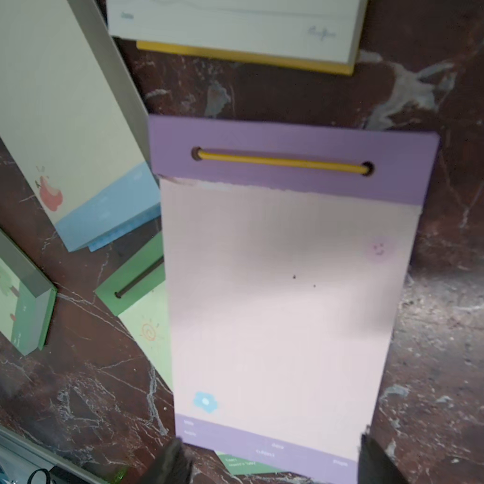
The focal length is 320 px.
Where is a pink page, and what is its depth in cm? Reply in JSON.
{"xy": [288, 244], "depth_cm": 11.4}
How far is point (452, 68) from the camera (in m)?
0.095
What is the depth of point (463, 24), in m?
0.090
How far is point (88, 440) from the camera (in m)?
0.338
